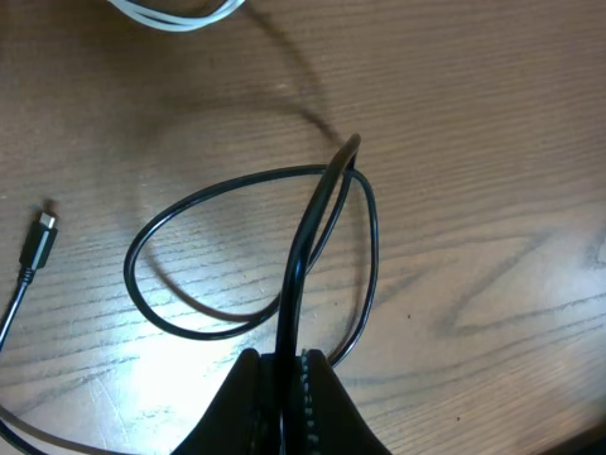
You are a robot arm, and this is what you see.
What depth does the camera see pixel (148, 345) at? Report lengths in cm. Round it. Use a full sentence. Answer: The distance between the lens and pixel (148, 345) is 22cm.
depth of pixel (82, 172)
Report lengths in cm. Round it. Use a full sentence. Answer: Along the camera's viewing axis, pixel (82, 172) is 19cm out.
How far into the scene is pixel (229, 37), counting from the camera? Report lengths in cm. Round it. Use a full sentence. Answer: From the lens, pixel (229, 37) is about 20cm away.
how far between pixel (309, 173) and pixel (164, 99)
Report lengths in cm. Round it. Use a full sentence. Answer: The 3D distance between pixel (309, 173) and pixel (164, 99) comes to 9cm.
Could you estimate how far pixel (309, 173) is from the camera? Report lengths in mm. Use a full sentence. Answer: The camera is separated from pixel (309, 173) by 233mm.
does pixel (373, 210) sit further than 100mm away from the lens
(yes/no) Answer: Yes.
